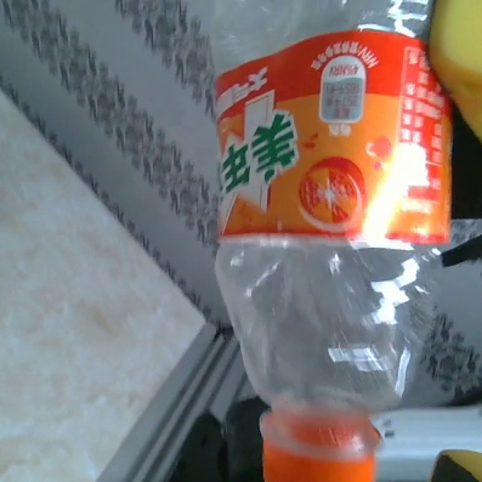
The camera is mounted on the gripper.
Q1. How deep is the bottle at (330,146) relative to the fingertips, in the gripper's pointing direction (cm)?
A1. About 3 centimetres.

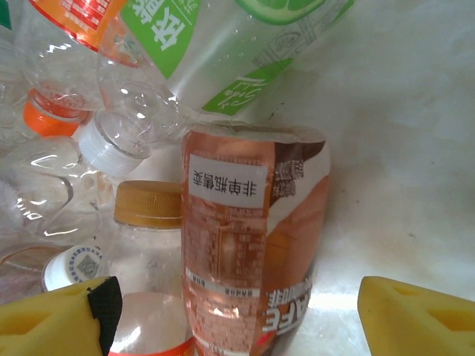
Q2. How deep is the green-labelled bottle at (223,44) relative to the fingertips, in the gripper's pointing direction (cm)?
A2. About 4 centimetres.

